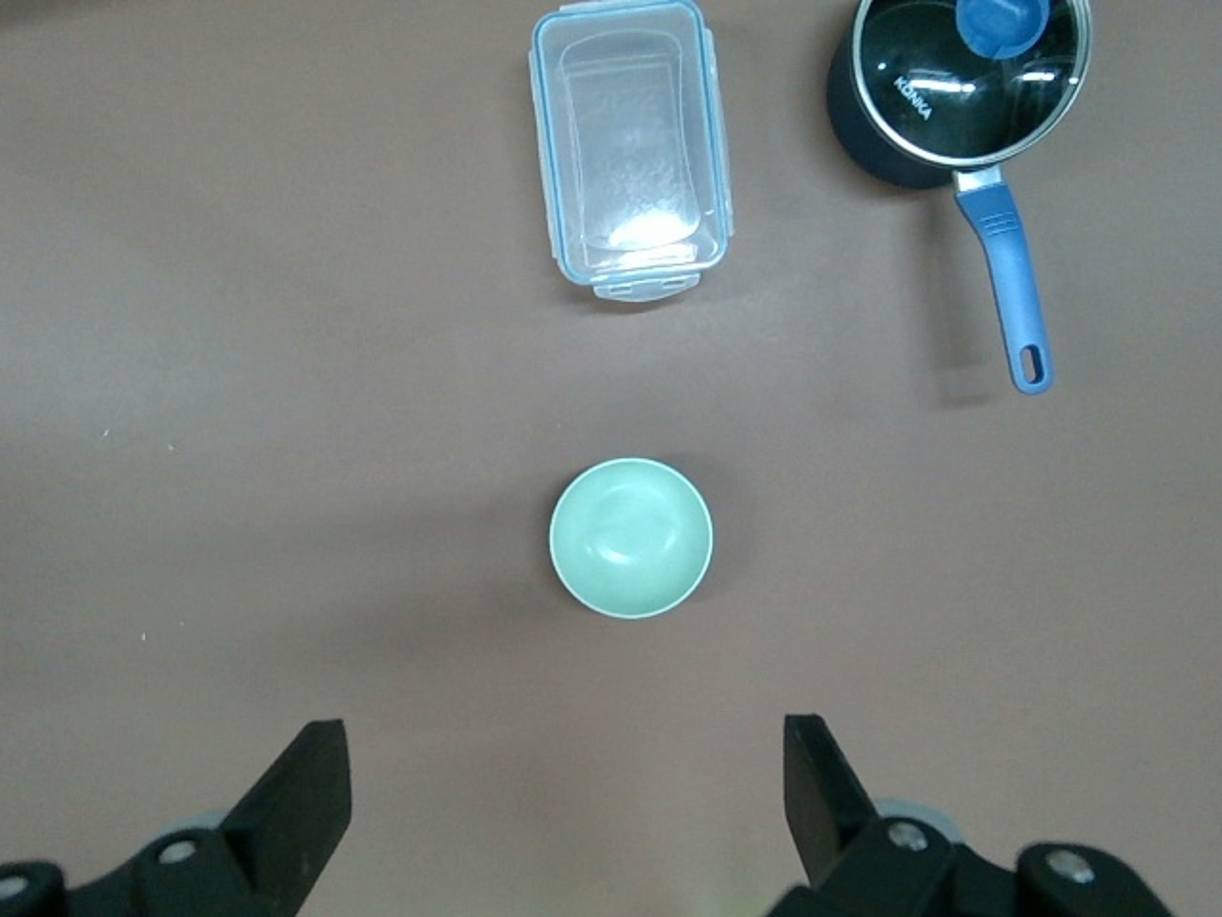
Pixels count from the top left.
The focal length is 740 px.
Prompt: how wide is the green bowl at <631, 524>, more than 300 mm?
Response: no

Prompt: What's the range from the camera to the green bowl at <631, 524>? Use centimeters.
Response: About 65.1 cm.

